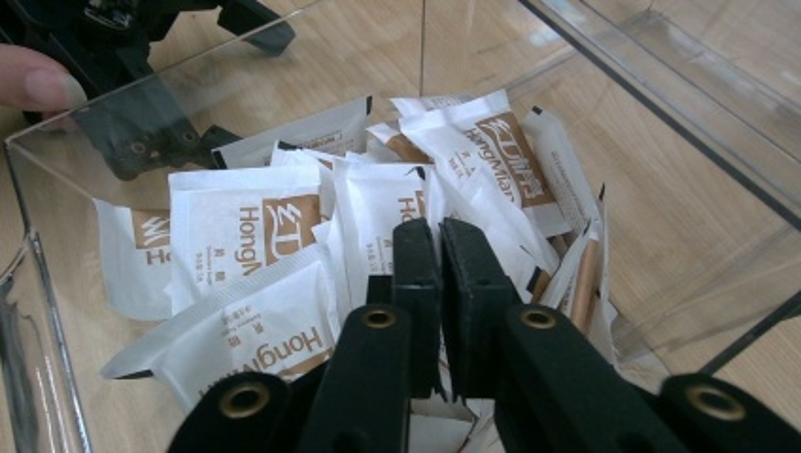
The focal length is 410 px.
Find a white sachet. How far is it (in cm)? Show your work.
Position in the image: (246, 212)
Edge pixels: (172, 242), (312, 236)
Size in pixels = √((312 − 172)² + (242 − 236)²) = 140 px
Real size ≈ 4.4 cm
Distance = focal length × real size / size in pixels = 410 × 4.4 / 140 = 12.9 cm
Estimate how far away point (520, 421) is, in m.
0.066
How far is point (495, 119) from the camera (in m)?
0.168
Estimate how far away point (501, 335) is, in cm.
7.1
